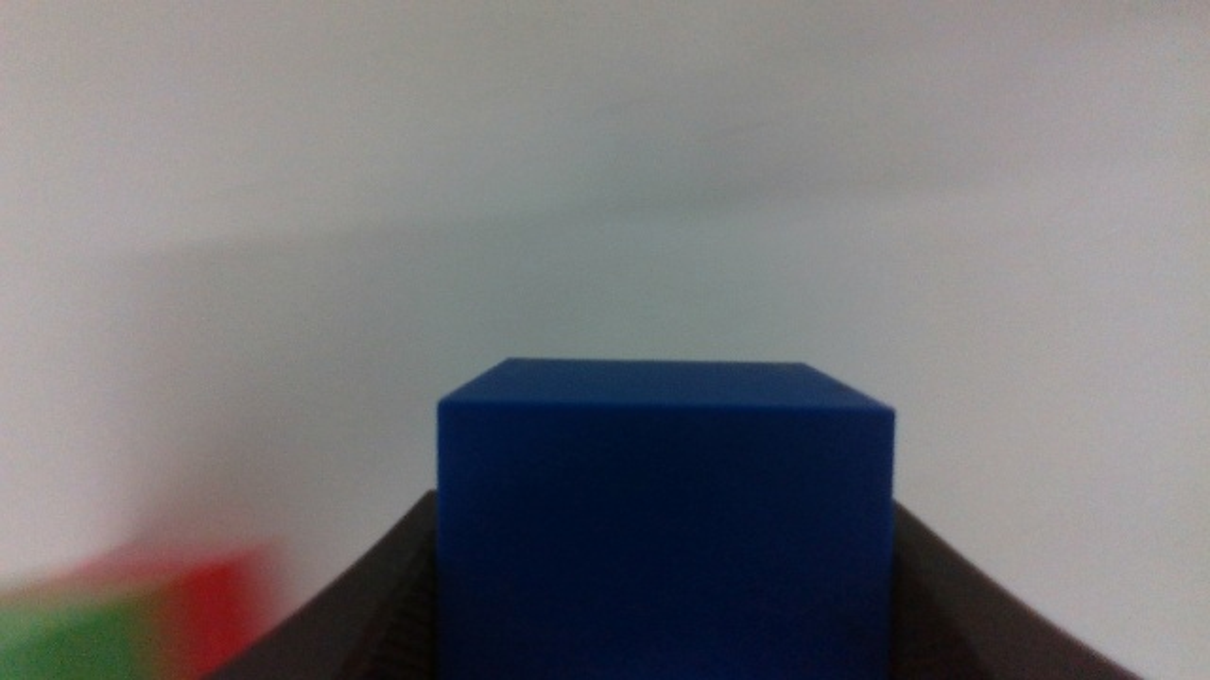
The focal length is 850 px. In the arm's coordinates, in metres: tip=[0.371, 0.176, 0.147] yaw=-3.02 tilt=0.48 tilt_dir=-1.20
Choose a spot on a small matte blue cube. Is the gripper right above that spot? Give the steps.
Small matte blue cube: at (666, 488)
Going straight down, the gripper lands at: (653, 565)
Error right in the image ≈ 0.002 m
Error up in the image ≈ 0.011 m
Image right, in the arm's axes = (cos(yaw), sin(yaw)) = (cos(-3.02), sin(-3.02)) = (-0.993, -0.121)
Image up, in the arm's axes = (-sin(yaw), cos(yaw)) = (0.121, -0.993)
Move = error right × image right + error up × image up = 0.002 × (-0.993, -0.121) + 0.011 × (0.121, -0.993) = (-0.001, -0.011) m
Target = tip + move = (0.371, 0.176) + (-0.001, -0.011) = (0.370, 0.165) m
Length of the move = √((-0.001)² + (-0.011)²) = 0.011 m
Lined up (within 0.02 m)? 0.011 < 0.02, so yes
